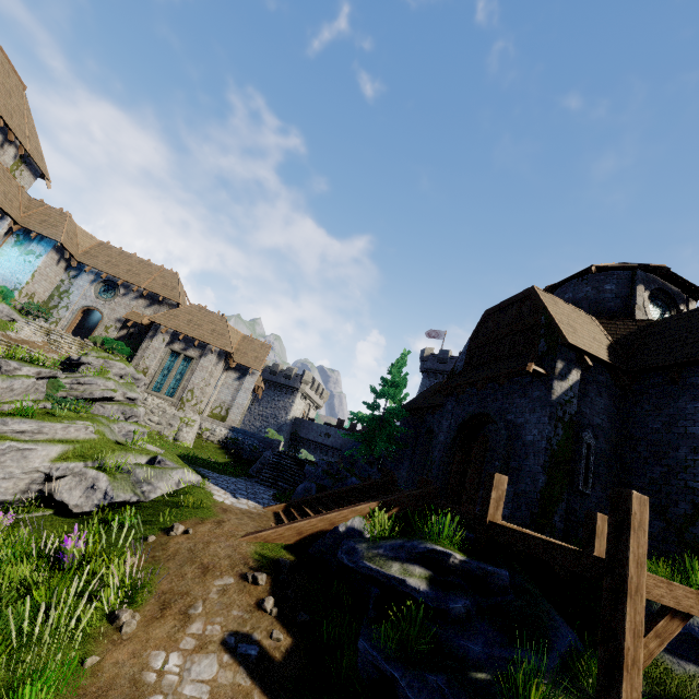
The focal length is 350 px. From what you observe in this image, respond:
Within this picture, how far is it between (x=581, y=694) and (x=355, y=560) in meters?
3.93

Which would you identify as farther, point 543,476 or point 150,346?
point 150,346

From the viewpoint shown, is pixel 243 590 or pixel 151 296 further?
pixel 151 296

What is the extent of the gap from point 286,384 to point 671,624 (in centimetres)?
4990

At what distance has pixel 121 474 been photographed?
413 inches

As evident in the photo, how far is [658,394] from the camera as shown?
10938 mm

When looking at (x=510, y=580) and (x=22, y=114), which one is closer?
(x=510, y=580)

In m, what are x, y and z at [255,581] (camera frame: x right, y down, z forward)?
(-2.03, 5.00, 7.52)

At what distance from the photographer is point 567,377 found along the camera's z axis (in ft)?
36.8

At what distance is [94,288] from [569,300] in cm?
3501

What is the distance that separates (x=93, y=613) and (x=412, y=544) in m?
5.85

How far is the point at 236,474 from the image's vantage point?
64.6 feet

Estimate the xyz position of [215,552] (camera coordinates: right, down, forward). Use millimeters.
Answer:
(-3131, 4742, 8180)

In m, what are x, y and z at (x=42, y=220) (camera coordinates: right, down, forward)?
(-24.21, -10.19, 27.52)

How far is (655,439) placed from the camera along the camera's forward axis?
10484 millimetres

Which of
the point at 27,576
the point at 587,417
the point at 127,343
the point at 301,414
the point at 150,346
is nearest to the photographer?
the point at 27,576

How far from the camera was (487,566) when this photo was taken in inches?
259

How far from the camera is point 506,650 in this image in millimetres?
5504

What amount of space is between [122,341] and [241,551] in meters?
25.5

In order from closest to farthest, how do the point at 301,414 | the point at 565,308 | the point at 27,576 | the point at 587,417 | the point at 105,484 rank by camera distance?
the point at 27,576
the point at 105,484
the point at 587,417
the point at 565,308
the point at 301,414

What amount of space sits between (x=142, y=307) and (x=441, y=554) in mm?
32008

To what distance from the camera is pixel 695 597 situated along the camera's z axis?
5105 millimetres

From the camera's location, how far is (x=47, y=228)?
89.0 feet
